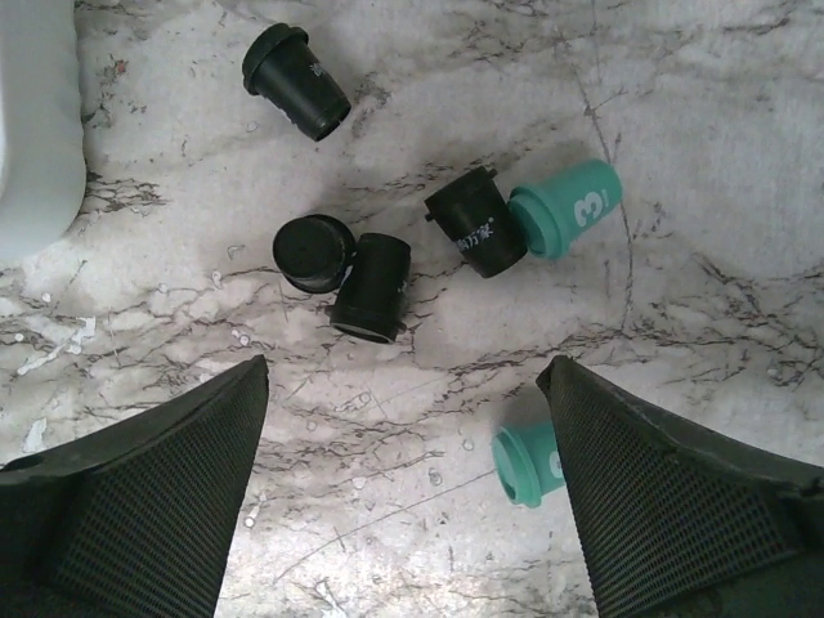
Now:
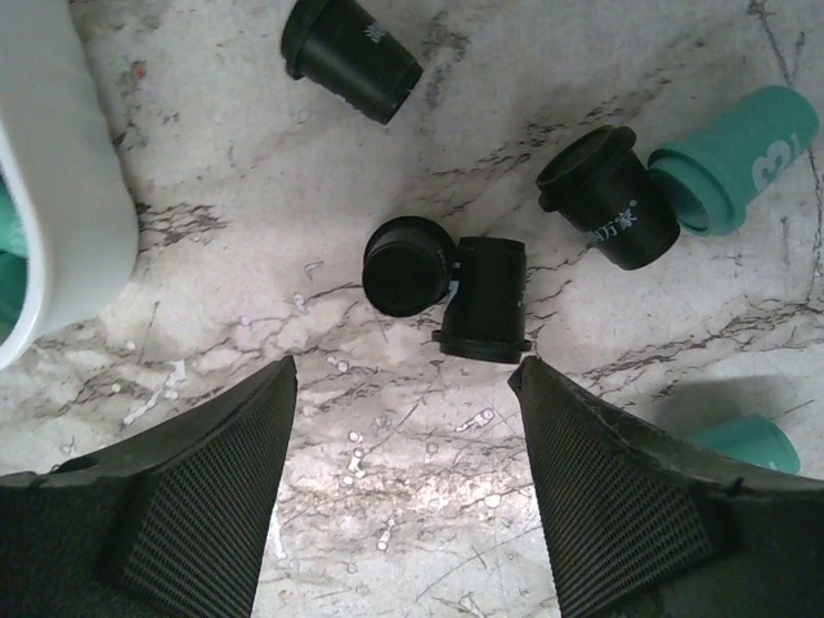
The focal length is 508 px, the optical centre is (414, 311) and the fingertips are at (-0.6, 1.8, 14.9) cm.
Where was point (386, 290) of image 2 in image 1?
[291, 254]
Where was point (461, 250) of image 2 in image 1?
[359, 243]
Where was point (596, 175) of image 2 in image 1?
[464, 192]
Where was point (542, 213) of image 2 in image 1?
[429, 231]
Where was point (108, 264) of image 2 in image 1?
[48, 214]
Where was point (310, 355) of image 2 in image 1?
[217, 327]
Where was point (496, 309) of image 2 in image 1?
[379, 287]
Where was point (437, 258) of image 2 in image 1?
[338, 242]
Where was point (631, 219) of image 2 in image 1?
[489, 232]
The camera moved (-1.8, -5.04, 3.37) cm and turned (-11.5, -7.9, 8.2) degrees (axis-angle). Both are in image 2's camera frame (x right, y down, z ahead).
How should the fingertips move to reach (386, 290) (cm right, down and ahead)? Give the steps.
In image 1: (291, 254)
Lens distortion: small
Corrected for the turn = (291, 254) rotated by (11.5, 7.9, -8.2) degrees = (345, 164)
Parallax in y = 164 − 290 = -126 px
Pixels from centre = 164 − 311 = -147 px
Depth = (focal length × move down − pixels from centre × move ahead) / parallax = (508 × (-5.04) − (-147) × 3.37) / (-126) = (-2560.32 − (-495.39)) / (-126) = -2064.93 / (-126) = 16.4 cm
Right of the camera = (x − centre x) × depth / focal length = (386 − 414) × 16.4 / 508 = -0.9 cm
Down from the camera = (y − centre y) × depth / focal length = (290 − 311) × 16.4 / 508 = -0.7 cm
Offset = (right, down, depth) − fingertips = (-0.9, -0.7, 16.4) − (-0.6, 1.8, 14.9) = (-0.3, -2.5, 1.5) cm
Would the fingertips close on that exact spot? no
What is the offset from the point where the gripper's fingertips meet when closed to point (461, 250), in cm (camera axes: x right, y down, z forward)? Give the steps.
In image 1: (359, 243)
Lens distortion: small
Corrected for the turn = (359, 243) rotated by (11.5, 7.9, -8.2) degrees = (411, 140)
Parallax in y = 140 − 250 = -110 px
Pixels from centre = 140 − 311 = -171 px
Depth = (focal length × move down − pixels from centre × move ahead) / parallax = (508 × (-5.04) − (-171) × 3.37) / (-110) = (-2560.32 − (-576.27)) / (-110) = -1984.05 / (-110) = 18.0 cm
Right of the camera = (x − centre x) × depth / focal length = (461 − 414) × 18.0 / 508 = 1.7 cm
Down from the camera = (y − centre y) × depth / focal length = (250 − 311) × 18.0 / 508 = -2.2 cm
Offset = (right, down, depth) − fingertips = (1.7, -2.2, 18.0) − (-0.6, 1.8, 14.9) = (2.3, -4.0, 3.1) cm
Would the fingertips close on that exact spot? no
